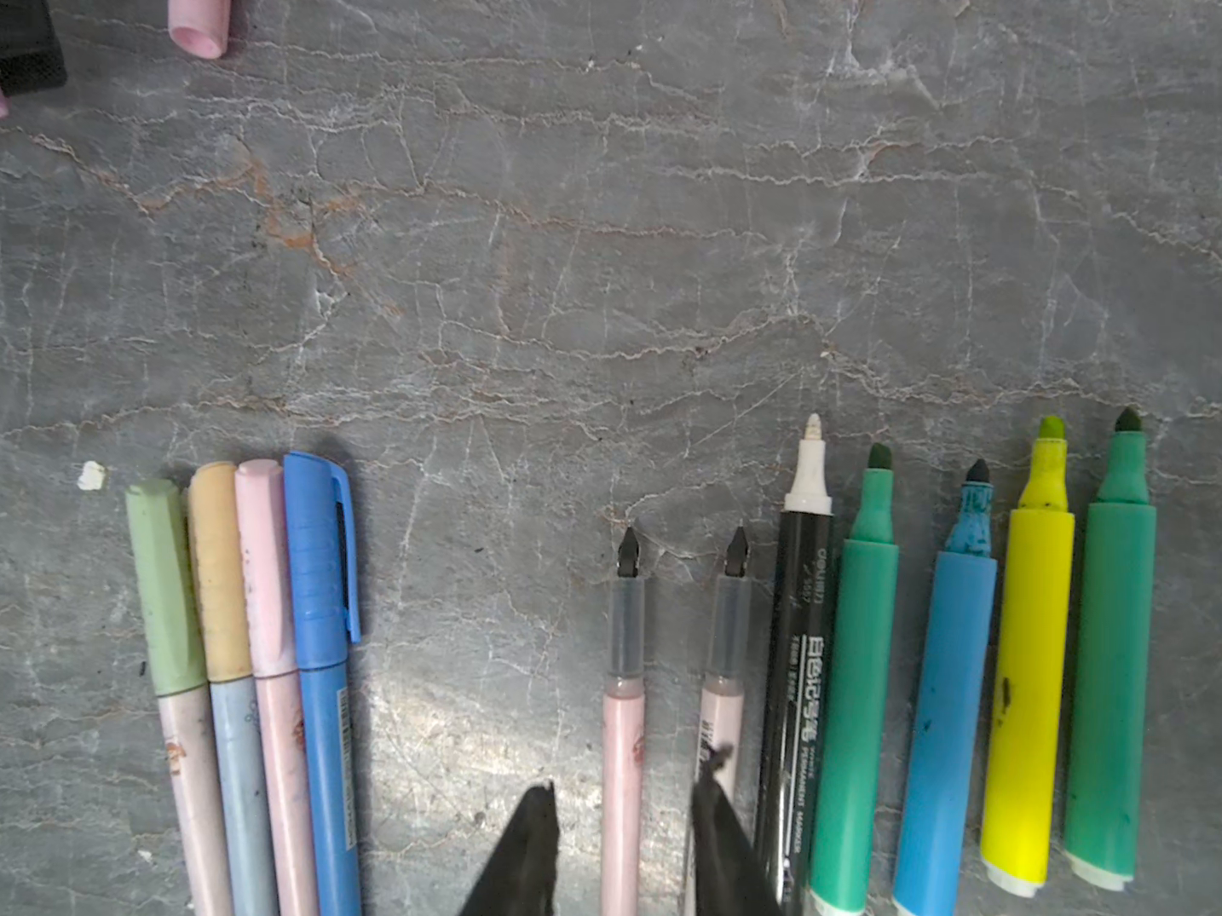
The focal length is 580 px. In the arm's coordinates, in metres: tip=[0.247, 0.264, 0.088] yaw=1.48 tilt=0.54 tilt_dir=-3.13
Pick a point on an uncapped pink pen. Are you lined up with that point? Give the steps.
Uncapped pink pen: at (620, 884)
Where the gripper would land: (626, 704)
Gap right in the image: about -0.003 m
Gap up in the image: about -0.047 m
Image right, in the arm's axes = (cos(yaw), sin(yaw)) = (cos(1.48), sin(1.48)) = (0.091, 0.996)
Image up, in the arm's axes = (-sin(yaw), cos(yaw)) = (-0.996, 0.091)
Move = gap right * image right + gap up * image up = -0.003 * (0.091, 0.996) + (-0.047) * (-0.996, 0.091) = (0.047, -0.007) m
Goal = tip + move = (0.247, 0.264) + (0.047, -0.007) = (0.294, 0.257) m
Length of the move = sqrt(0.047^2 + (-0.007)^2) = 0.048 m
Lined up (within 0.02 m)? 0.048 >= 0.02, so no
